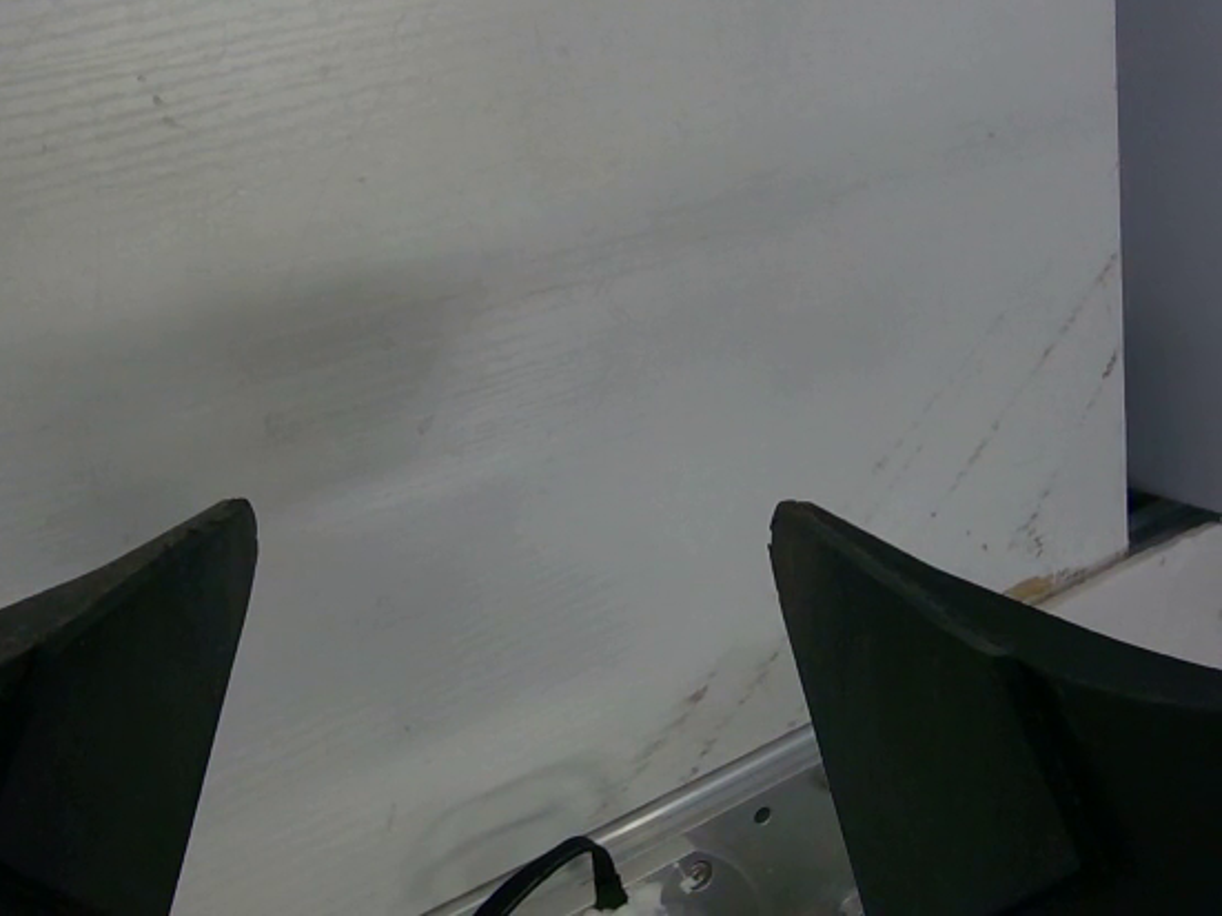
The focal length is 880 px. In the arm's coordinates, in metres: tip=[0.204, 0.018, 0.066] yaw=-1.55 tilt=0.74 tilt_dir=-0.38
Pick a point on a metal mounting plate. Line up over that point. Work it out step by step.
Metal mounting plate: at (757, 861)
Where the gripper would land: (415, 404)
Error right in the picture: about 0.082 m
Error up in the picture: about -0.127 m
Picture right, in the arm's axes = (cos(yaw), sin(yaw)) = (cos(-1.55), sin(-1.55)) = (0.021, -1.000)
Picture up, in the arm's axes = (-sin(yaw), cos(yaw)) = (1.000, 0.021)
Move = error right * picture right + error up * picture up = 0.082 * (0.021, -1.000) + (-0.127) * (1.000, 0.021) = (-0.125, -0.085) m
Goal = tip + move = (0.204, 0.018) + (-0.125, -0.085) = (0.079, -0.067) m
Distance to move = sqrt((-0.125)^2 + (-0.085)^2) = 0.151 m
Lined up to begin with (within 0.02 m)? 0.151 >= 0.02, so no
